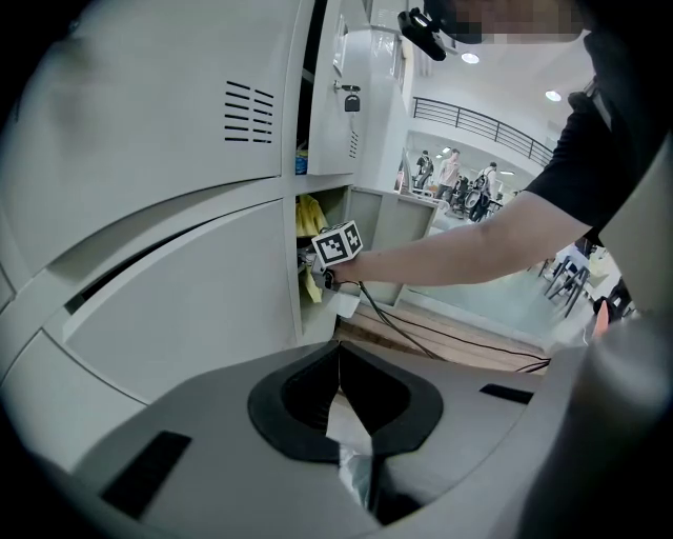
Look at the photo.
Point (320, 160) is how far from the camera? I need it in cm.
Approx. 20 centimeters
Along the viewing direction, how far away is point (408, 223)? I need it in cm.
Approx. 43 centimeters
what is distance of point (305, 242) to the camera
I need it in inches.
Approx. 16 inches
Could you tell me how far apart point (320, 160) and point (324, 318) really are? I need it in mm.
Approx. 567 millimeters
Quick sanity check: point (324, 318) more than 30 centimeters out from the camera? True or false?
True
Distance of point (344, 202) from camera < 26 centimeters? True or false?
False
